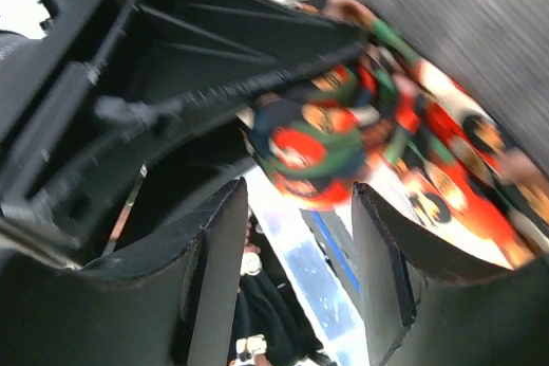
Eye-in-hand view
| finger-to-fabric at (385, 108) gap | 4.3 cm. |
